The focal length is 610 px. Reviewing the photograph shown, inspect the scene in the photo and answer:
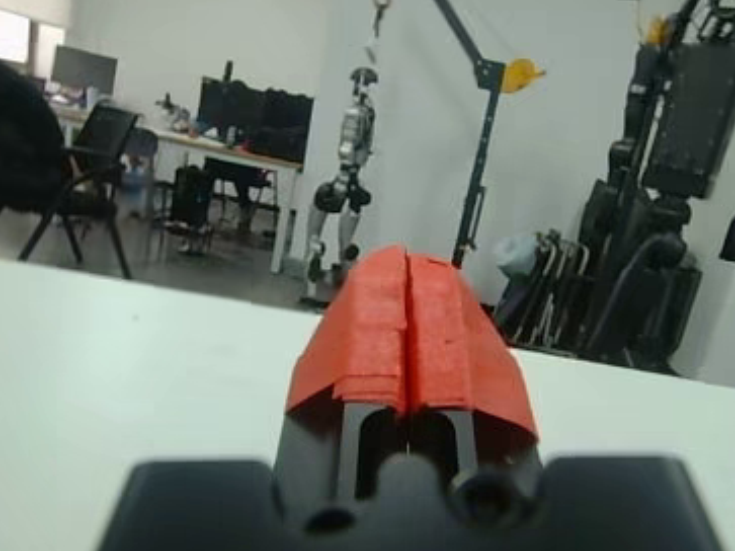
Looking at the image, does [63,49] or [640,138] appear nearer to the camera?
[640,138]

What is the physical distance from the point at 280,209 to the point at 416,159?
1.086 meters

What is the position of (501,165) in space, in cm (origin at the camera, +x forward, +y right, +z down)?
(302.8, 66.2, -54.4)

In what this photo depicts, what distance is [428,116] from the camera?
304.8 centimetres

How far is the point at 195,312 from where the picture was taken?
57.8 cm

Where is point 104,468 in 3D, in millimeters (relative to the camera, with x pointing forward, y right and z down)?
(310, -133, 98)

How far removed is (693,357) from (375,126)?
5.939 ft

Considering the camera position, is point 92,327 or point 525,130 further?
point 525,130

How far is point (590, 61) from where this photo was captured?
287.0 cm

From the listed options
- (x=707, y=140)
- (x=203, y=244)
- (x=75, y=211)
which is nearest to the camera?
(x=707, y=140)

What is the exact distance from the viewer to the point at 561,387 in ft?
1.864

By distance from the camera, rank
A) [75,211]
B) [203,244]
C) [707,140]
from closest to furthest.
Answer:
[707,140] < [75,211] < [203,244]

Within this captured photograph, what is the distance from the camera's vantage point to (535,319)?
9.051ft

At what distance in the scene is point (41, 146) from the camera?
237.1 centimetres

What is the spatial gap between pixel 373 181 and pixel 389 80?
48.7 centimetres

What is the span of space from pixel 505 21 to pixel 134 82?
2.777m

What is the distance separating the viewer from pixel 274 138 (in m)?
3.633

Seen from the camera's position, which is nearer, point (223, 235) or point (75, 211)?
point (75, 211)

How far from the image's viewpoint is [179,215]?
3.982m

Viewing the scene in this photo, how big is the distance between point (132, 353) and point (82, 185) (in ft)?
7.984

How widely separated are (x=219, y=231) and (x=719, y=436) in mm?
3763

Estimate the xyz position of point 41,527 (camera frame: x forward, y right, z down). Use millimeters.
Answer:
(260, -139, 107)

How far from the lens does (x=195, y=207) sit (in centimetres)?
394.7
